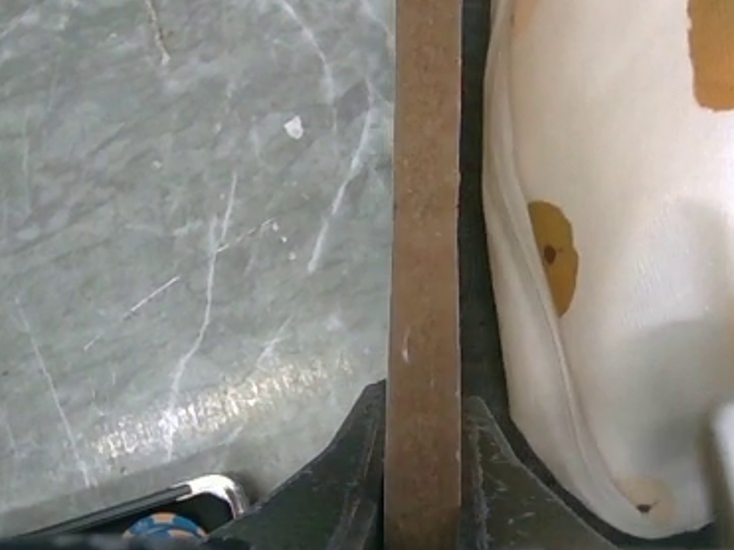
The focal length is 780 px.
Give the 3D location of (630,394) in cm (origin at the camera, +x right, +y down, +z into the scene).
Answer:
(6.5, 3.0, 18.5)

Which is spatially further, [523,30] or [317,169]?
[317,169]

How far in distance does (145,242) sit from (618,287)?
0.240 m

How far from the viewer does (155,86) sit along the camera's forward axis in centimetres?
37.7

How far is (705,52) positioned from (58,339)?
0.944 feet

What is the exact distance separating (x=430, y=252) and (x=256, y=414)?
26.5 centimetres

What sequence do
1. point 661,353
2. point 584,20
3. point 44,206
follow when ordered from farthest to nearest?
point 44,206, point 584,20, point 661,353

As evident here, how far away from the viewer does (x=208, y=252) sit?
361 mm

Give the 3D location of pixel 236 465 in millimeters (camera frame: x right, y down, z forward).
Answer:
(-56, 83, 343)

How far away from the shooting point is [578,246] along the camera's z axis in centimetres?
19.9

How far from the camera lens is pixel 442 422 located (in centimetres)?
9.1

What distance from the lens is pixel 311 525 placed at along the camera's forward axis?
0.273 feet

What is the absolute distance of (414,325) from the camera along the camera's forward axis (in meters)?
0.095

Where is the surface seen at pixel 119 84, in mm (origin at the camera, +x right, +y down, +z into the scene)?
(-112, -87, 377)

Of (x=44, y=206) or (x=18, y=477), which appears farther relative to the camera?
(x=44, y=206)

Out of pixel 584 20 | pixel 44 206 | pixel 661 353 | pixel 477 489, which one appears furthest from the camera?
pixel 44 206

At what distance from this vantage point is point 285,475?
0.342m

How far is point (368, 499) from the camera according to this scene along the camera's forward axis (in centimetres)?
9.1

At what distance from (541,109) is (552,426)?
9.0 cm

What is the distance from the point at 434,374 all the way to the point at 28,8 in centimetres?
36.0

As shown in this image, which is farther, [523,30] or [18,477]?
[18,477]

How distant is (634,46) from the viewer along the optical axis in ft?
0.642

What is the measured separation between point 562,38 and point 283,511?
16.6 centimetres
